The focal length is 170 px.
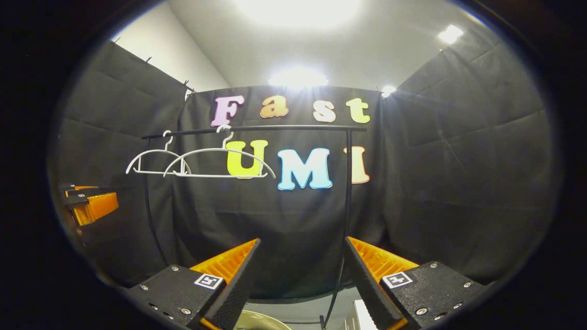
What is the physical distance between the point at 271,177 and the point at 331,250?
695 mm

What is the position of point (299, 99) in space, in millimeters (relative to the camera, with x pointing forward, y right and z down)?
(1231, 39, -589)

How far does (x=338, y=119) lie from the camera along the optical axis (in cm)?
117.3

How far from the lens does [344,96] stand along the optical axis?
4.053ft

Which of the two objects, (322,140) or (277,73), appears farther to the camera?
(277,73)

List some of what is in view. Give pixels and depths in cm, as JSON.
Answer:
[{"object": "rail", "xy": [254, 129], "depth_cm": 50.8}]

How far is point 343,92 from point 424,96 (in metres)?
0.728

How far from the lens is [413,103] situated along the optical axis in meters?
0.750

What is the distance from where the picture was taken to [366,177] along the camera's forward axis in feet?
3.433

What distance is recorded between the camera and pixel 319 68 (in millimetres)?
2316

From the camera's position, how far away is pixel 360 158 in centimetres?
107.5

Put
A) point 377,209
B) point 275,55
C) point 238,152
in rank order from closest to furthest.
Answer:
1. point 238,152
2. point 377,209
3. point 275,55

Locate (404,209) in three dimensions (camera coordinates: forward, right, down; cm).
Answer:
(81.3, 66.4, 30.9)

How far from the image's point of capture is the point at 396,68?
1.949 m

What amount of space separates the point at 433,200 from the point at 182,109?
6.404ft

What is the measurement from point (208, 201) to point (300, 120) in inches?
35.91

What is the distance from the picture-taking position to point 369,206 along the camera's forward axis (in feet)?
3.370

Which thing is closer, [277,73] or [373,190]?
[373,190]
